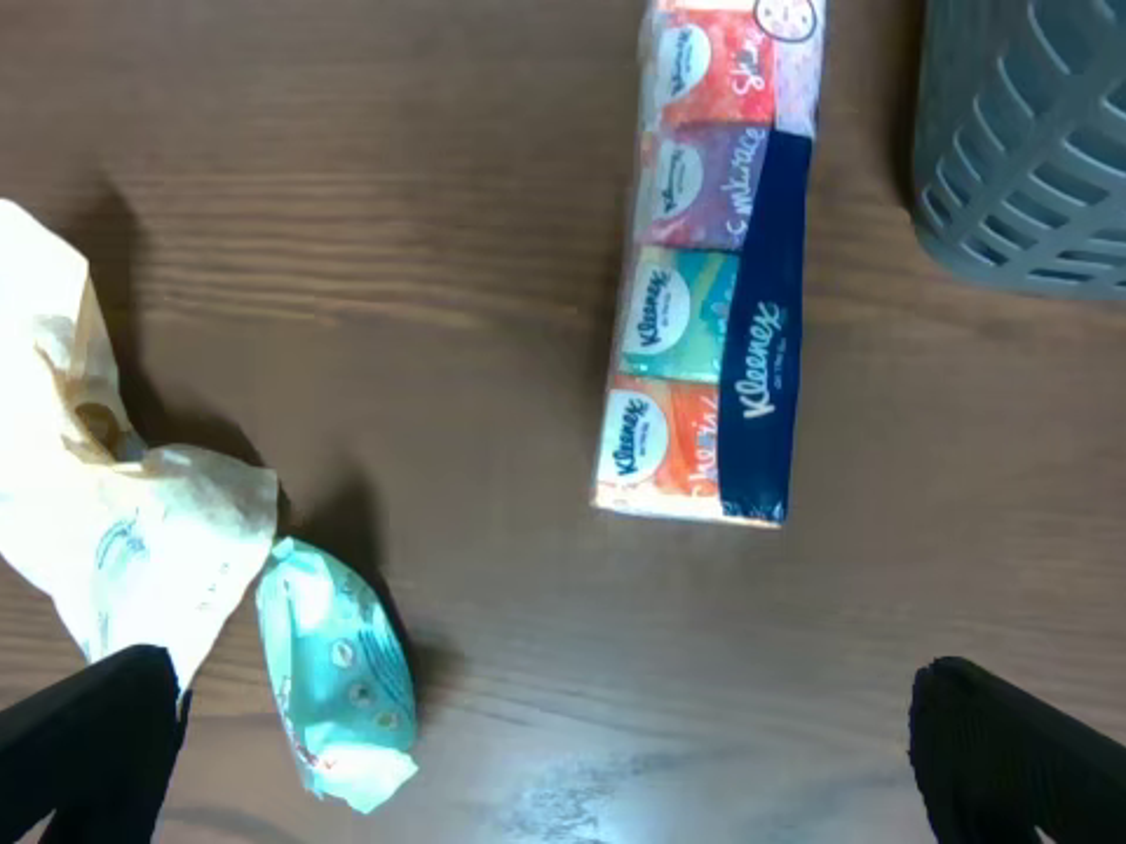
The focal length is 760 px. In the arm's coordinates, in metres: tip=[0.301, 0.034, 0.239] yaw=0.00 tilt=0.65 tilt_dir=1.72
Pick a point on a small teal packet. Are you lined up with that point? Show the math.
Small teal packet: pixel (334, 669)
Going straight down, the gripper lands at: (602, 602)
Error right in the image ≈ -0.109 m
Error up in the image ≈ -0.028 m
Image right, in the arm's axes = (cos(yaw), sin(yaw)) = (cos(0.00), sin(0.00)) = (1.000, 0.000)
Image up, in the arm's axes = (-sin(yaw), cos(yaw)) = (0.000, 1.000)
Move = error right × image right + error up × image up = -0.109 × (1.000, 0.000) + (-0.028) × (0.000, 1.000) = (-0.109, -0.028) m
Goal = tip + move = (0.301, 0.034) + (-0.109, -0.028) = (0.192, 0.006) m
Distance to move = √((-0.109)² + (-0.028)²) = 0.113 m
Lined up (within 0.02 m)? 0.113 ≥ 0.02, so no
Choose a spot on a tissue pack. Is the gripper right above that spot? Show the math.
Tissue pack: pixel (714, 280)
Going straight down, the gripper lands at: (602, 602)
Error right in the image ≈ 0.046 m
Error up in the image ≈ 0.126 m
Image right, in the arm's axes = (cos(yaw), sin(yaw)) = (cos(0.00), sin(0.00)) = (1.000, 0.000)
Image up, in the arm's axes = (-sin(yaw), cos(yaw)) = (0.000, 1.000)
Move = error right × image right + error up × image up = 0.046 × (1.000, 0.000) + 0.126 × (0.000, 1.000) = (0.046, 0.126) m
Goal = tip + move = (0.301, 0.034) + (0.046, 0.126) = (0.347, 0.160) m
Distance to move = √(0.046² + 0.126²) = 0.134 m
Lined up (within 0.02 m)? 0.134 ≥ 0.02, so no
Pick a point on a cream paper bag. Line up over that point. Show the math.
Cream paper bag: pixel (1, 446)
Going straight down, the gripper lands at: (602, 602)
Error right in the image ≈ -0.283 m
Error up in the image ≈ 0.067 m
Image right, in the arm's axes = (cos(yaw), sin(yaw)) = (cos(0.00), sin(0.00)) = (1.000, 0.000)
Image up, in the arm's axes = (-sin(yaw), cos(yaw)) = (0.000, 1.000)
Move = error right × image right + error up × image up = -0.283 × (1.000, 0.000) + 0.067 × (0.000, 1.000) = (-0.283, 0.067) m
Goal = tip + move = (0.301, 0.034) + (-0.283, 0.067) = (0.018, 0.101) m
Distance to move = √((-0.283)² + 0.067²) = 0.291 m
Already lined up (within 0.02 m)? 0.291 ≥ 0.02, so no
